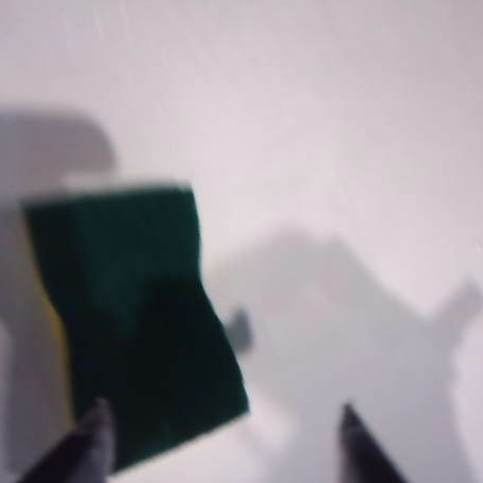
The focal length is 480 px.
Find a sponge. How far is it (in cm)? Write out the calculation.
Position in the image: (117, 253)
Edge pixels: (106, 192), (171, 447)
Size in the image = sqrt((171 - 106)**2 + (447 - 192)**2) = 263 px
Physical size ~ 10.3 cm
Distance from the camera = focal length * physical size / size in the image = 480 * 10.3 / 263 = 18.8 cm
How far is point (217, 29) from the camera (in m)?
0.277
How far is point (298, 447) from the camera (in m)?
0.243
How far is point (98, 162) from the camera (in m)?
0.225
